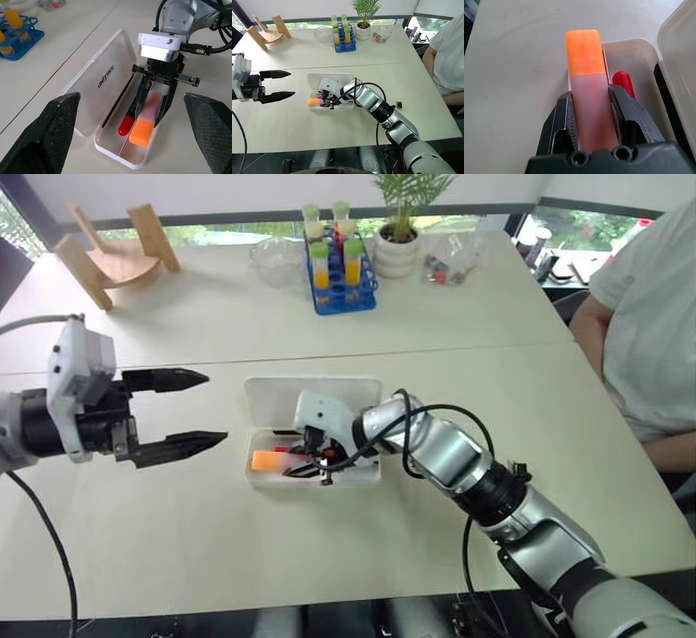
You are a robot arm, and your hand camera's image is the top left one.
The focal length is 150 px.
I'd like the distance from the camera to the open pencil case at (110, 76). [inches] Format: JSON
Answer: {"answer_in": 10.4}
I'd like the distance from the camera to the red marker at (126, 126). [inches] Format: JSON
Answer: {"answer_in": 9.4}
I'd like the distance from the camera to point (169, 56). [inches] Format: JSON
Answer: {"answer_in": 6.6}
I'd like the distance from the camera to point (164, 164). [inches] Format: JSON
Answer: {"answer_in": 8.6}
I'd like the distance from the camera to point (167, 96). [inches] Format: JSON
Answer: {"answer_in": 8.8}
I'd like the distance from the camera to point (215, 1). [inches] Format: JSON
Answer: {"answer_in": 7.9}
